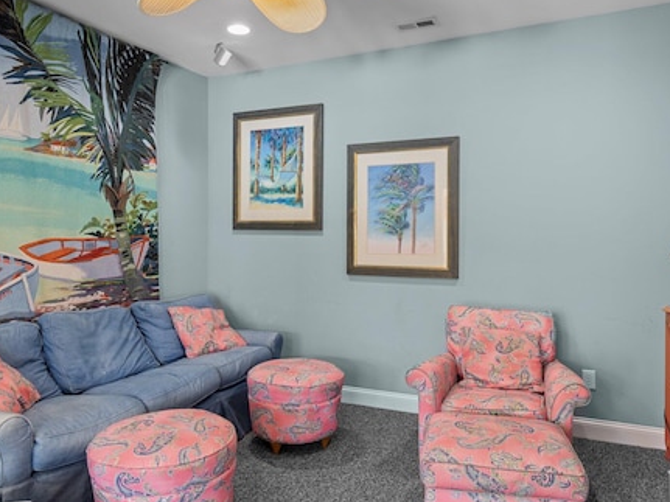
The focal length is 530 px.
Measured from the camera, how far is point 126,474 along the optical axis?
80.1 inches

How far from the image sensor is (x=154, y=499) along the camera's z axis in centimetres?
204

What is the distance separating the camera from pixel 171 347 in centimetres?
356

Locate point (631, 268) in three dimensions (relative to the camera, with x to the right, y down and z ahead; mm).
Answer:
(1813, 103, 3269)

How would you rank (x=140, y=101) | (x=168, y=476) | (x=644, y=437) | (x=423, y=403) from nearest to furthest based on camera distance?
(x=168, y=476) < (x=423, y=403) < (x=644, y=437) < (x=140, y=101)

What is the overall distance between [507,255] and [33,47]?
3212 mm

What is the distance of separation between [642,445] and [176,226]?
3565mm

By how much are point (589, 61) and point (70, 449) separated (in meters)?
3.57

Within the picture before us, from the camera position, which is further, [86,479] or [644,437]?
[644,437]

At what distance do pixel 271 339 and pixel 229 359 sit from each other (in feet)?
1.65

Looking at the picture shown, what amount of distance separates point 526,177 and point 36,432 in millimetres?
3080

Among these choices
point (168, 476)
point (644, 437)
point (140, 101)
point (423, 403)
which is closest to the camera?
point (168, 476)

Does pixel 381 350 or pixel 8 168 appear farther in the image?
pixel 381 350

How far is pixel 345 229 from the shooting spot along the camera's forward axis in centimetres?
405

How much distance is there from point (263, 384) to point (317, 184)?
5.45ft

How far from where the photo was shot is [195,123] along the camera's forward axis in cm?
444

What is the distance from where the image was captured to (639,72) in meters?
3.22

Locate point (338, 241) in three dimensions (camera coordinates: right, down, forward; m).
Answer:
(0.02, -0.07, 4.09)

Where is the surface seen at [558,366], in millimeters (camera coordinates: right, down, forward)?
(1242, 637, 2982)

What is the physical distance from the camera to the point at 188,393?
3.00 metres

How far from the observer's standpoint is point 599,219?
333cm

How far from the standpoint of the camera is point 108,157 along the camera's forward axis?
3.61 m

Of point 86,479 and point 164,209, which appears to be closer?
point 86,479
